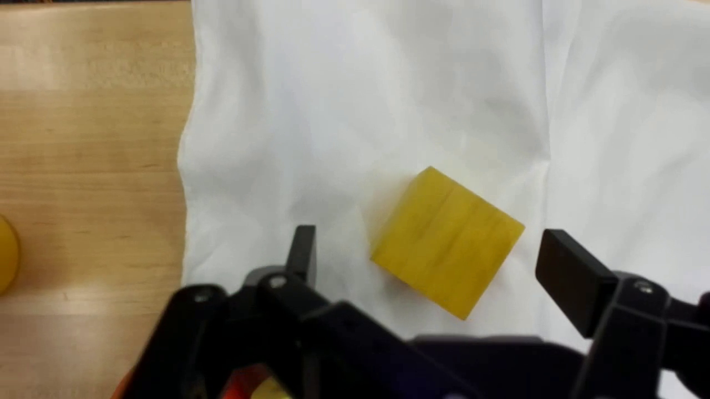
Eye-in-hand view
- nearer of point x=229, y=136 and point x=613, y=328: point x=613, y=328
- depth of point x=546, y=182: 23 cm
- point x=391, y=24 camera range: 23 cm
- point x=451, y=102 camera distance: 23 cm
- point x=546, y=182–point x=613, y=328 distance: 16 cm
